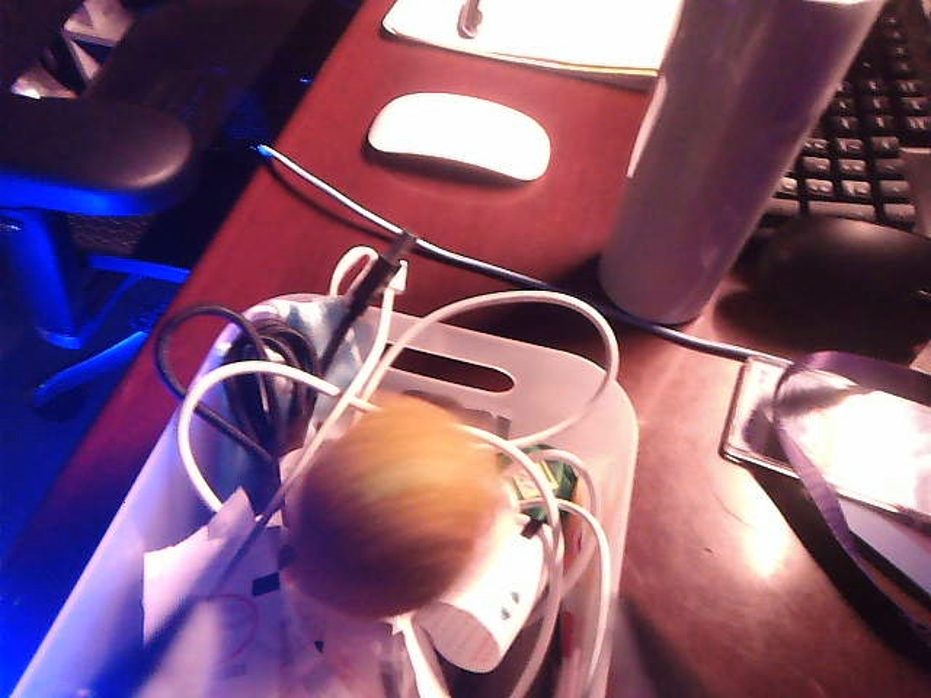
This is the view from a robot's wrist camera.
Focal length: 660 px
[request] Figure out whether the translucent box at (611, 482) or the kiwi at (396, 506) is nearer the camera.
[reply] the kiwi
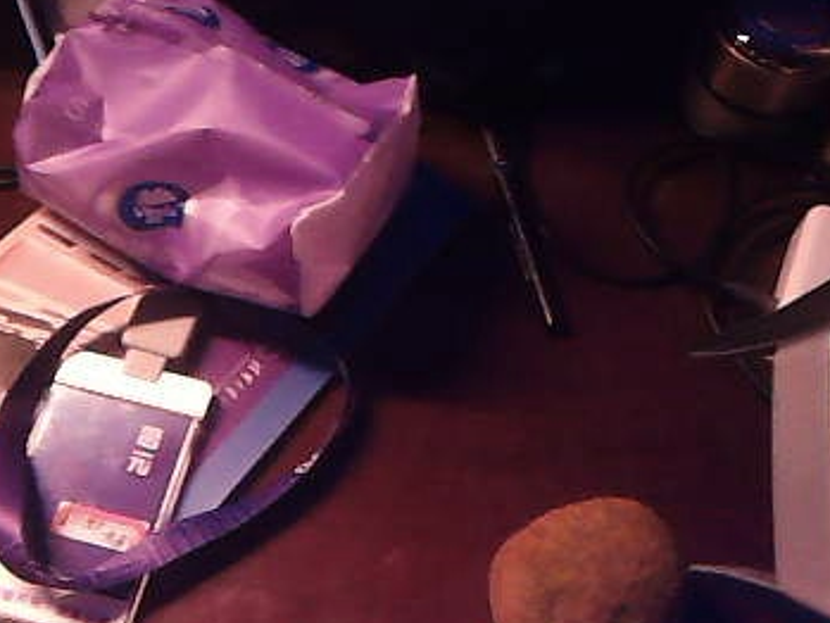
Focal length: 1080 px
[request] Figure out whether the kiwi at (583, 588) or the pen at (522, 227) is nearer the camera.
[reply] the kiwi
